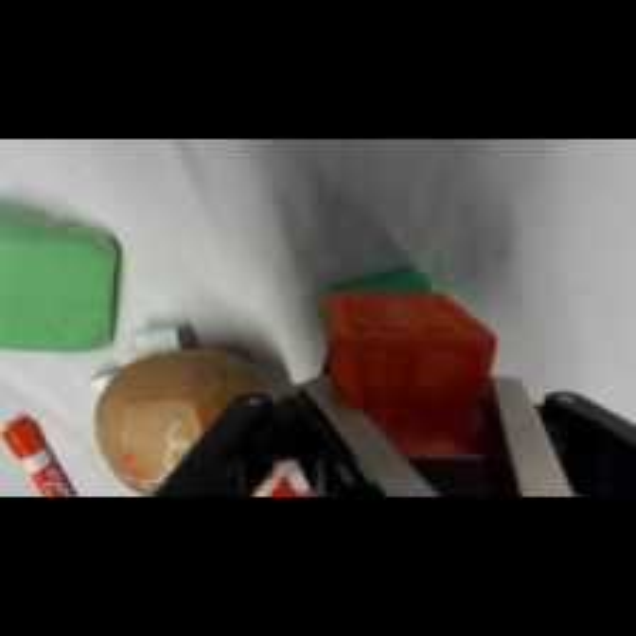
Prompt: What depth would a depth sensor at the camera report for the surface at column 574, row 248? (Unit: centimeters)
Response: Approx. 19.4 cm.

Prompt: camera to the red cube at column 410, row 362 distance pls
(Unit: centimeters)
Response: Approx. 10.7 cm.

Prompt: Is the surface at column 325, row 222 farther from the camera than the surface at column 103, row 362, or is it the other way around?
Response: The surface at column 103, row 362.

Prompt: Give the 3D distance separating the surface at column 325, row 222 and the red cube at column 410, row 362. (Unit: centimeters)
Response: Approx. 12.2 cm.

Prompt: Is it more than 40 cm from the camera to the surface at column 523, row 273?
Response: Nope.

